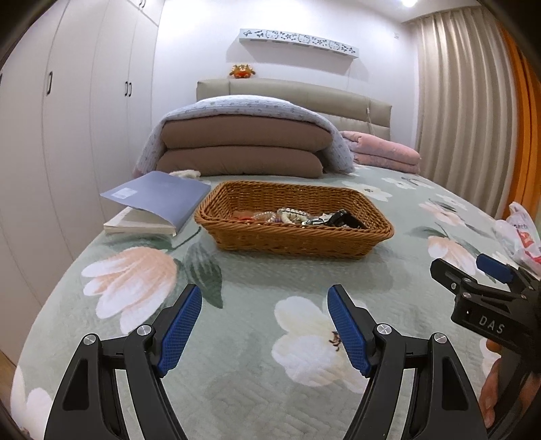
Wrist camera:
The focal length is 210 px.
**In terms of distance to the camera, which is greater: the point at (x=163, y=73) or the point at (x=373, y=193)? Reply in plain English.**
Between the point at (x=373, y=193) and the point at (x=163, y=73), the one that lies farther from the camera is the point at (x=163, y=73).

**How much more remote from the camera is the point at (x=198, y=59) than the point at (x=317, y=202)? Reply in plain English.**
The distance from the camera to the point at (x=198, y=59) exceeds that to the point at (x=317, y=202) by 1.00 m.

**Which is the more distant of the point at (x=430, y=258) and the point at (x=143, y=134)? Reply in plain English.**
Measured from the camera, the farther of the point at (x=430, y=258) and the point at (x=143, y=134) is the point at (x=143, y=134).

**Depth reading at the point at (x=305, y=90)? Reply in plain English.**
The camera sees the point at (x=305, y=90) at a depth of 1.52 m.

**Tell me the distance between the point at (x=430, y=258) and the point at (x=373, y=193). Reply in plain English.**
The estimated distance from the point at (x=373, y=193) to the point at (x=430, y=258) is 0.40 m.

